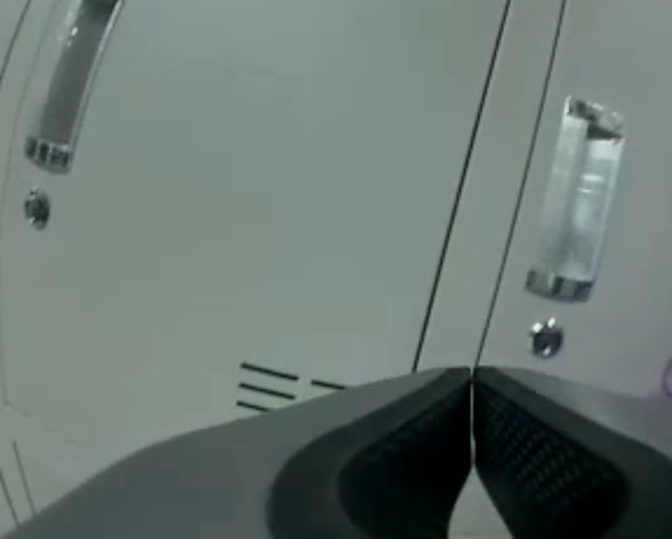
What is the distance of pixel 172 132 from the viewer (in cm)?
16.9

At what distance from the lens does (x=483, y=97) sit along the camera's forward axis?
0.145m

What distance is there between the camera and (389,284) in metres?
0.170

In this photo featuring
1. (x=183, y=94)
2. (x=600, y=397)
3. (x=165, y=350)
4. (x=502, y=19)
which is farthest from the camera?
(x=165, y=350)

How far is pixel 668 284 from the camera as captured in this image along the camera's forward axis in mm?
151

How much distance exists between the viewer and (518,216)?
0.155 metres

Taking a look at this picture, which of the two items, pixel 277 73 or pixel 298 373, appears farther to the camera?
pixel 298 373

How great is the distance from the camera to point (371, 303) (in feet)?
0.567

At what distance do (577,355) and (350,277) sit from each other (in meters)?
0.131

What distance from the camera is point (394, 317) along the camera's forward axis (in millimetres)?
173

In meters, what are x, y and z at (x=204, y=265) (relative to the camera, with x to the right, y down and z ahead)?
(-0.063, -0.001, 0.180)

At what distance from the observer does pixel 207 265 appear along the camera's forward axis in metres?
0.179

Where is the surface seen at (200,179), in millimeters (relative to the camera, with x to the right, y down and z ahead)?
(-66, -40, 171)

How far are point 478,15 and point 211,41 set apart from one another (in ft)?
0.443

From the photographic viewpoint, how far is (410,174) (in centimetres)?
15.8

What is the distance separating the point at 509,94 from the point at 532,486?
6.34 inches

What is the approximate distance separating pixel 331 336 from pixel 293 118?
0.104 meters

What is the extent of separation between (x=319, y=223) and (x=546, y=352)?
136 mm

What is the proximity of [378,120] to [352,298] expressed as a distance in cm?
8.5

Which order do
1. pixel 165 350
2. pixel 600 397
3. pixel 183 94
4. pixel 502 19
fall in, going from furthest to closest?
pixel 165 350, pixel 183 94, pixel 502 19, pixel 600 397

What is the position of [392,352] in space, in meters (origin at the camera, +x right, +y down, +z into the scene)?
(0.026, 0.041, 0.177)

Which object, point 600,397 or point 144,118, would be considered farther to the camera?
point 144,118
